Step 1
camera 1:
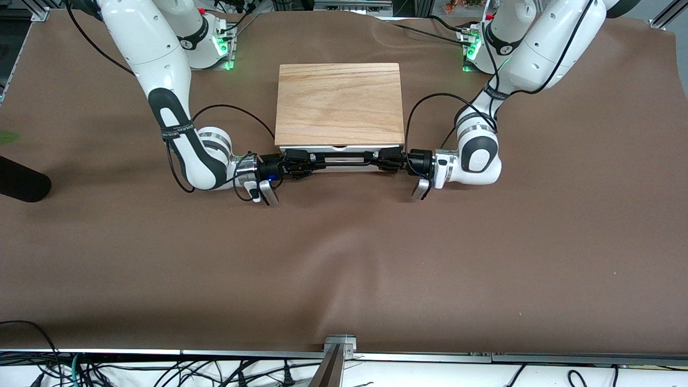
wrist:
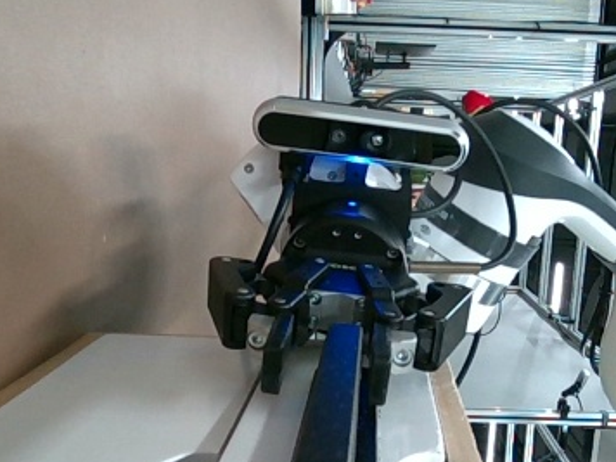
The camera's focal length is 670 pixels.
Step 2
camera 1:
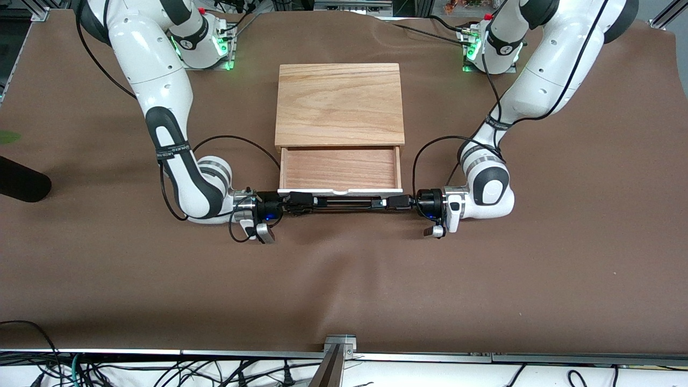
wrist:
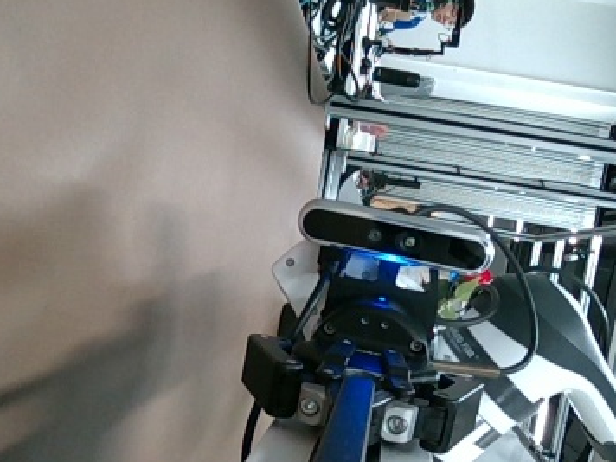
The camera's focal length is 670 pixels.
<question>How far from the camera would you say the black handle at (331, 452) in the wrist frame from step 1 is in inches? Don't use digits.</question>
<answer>Six inches</answer>
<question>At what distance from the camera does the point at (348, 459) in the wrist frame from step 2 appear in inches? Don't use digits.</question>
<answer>Seven inches</answer>
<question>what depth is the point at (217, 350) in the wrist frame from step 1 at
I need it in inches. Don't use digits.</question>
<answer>Fourteen inches</answer>
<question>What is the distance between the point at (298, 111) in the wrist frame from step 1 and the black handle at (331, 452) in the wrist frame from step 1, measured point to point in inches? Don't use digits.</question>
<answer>Eight inches</answer>
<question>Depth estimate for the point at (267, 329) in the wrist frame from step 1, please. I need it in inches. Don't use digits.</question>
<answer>Twelve inches</answer>
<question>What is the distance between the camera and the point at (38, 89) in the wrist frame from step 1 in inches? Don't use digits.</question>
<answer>Fourteen inches</answer>
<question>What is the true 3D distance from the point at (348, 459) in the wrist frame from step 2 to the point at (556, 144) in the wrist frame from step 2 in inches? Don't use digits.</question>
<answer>Fifty-two inches</answer>
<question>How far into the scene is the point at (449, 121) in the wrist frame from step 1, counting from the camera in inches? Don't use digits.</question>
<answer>Thirteen inches</answer>
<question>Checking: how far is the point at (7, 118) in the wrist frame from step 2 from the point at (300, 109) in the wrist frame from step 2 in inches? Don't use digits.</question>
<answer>Thirty-one inches</answer>
